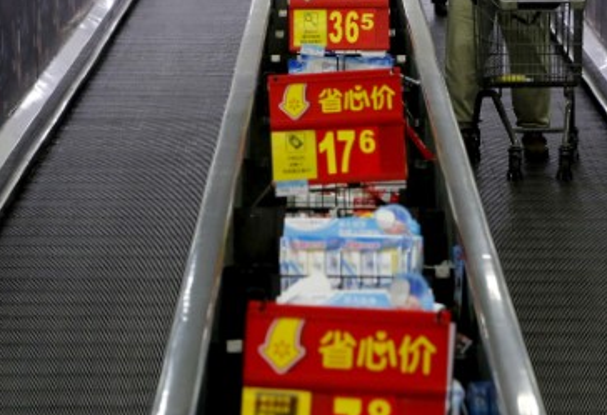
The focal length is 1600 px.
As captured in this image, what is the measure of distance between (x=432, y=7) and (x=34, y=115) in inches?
160

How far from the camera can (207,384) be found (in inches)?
134

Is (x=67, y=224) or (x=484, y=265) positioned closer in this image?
(x=484, y=265)

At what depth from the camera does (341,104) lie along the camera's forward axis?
15.3 feet

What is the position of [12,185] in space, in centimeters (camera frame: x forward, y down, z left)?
(685, -9, 123)

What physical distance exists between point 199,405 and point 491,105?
5557 mm

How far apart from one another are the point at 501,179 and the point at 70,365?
8.47ft

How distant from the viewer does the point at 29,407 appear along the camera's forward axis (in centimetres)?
478

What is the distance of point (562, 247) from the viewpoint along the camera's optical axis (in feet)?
19.8

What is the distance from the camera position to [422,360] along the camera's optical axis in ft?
8.93

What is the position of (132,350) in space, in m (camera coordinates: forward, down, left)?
(5.16, 0.45, 0.54)

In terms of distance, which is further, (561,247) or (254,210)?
(561,247)

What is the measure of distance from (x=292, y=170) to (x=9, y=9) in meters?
3.62

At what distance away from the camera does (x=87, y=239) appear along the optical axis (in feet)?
20.5

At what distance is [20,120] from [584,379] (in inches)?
144

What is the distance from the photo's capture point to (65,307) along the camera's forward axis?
18.1 ft

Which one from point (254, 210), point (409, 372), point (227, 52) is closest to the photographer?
point (409, 372)

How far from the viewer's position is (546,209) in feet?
21.3

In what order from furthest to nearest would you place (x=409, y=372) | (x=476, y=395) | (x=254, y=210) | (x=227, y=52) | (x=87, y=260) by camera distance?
(x=227, y=52) > (x=87, y=260) > (x=254, y=210) > (x=476, y=395) > (x=409, y=372)

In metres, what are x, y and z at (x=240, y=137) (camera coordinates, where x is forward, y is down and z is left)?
(5.15, -0.22, 0.20)

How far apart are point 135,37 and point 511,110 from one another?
3.00 meters

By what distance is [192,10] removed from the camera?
11.3m

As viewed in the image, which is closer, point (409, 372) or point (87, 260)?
point (409, 372)
